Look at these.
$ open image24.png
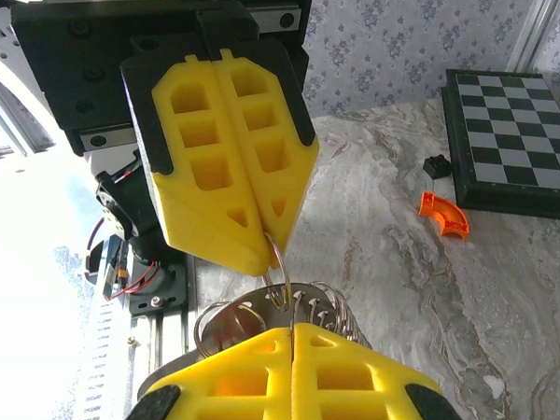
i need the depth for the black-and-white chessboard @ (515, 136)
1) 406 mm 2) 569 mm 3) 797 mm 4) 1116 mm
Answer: 2
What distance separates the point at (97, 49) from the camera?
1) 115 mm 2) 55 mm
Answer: 1
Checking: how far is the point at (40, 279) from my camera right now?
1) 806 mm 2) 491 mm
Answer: 2
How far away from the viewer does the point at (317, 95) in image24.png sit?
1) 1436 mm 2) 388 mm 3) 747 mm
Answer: 3
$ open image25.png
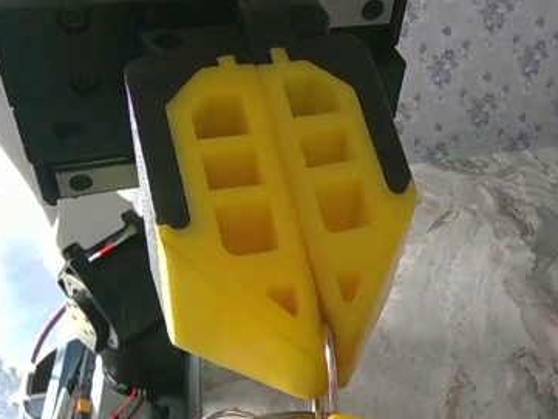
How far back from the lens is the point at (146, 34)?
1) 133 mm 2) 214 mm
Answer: 1
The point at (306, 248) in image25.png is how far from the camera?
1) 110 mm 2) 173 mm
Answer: 1
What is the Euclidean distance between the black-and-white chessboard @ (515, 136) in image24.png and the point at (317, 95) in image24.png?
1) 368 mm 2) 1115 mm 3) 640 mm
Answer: 1
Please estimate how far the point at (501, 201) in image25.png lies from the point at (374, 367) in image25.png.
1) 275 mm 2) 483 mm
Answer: 1
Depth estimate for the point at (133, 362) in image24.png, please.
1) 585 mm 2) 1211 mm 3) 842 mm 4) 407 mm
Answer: 4
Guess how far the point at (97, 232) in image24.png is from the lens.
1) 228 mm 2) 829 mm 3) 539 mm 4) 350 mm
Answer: 3
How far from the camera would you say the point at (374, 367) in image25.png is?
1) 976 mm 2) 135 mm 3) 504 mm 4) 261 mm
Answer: 3
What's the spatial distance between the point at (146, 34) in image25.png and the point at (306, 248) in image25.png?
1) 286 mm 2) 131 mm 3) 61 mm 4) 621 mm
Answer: 3
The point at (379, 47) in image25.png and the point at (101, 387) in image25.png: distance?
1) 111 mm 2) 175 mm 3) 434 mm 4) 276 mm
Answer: 3
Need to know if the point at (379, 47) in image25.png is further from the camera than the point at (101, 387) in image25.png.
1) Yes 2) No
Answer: 2
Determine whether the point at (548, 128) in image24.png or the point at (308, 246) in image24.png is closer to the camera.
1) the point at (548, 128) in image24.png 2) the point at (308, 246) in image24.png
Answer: 2
